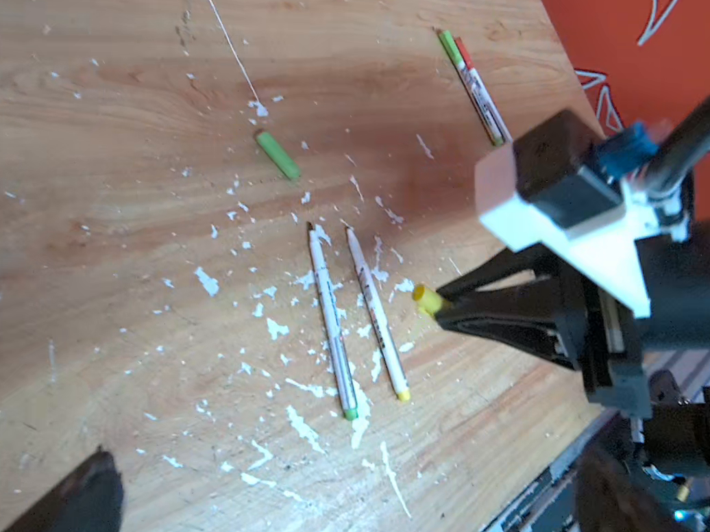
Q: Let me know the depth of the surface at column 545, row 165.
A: 16.8 cm.
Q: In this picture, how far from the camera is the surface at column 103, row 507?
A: 8.6 cm.
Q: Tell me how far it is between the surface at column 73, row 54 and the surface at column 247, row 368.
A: 22.9 cm.
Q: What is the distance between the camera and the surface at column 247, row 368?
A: 31.0 cm.
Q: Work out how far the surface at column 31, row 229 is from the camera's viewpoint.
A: 25.9 cm.
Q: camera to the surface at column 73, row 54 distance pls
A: 29.3 cm.
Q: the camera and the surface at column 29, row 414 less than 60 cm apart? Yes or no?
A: Yes.
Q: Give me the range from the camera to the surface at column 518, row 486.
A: 41.0 cm.
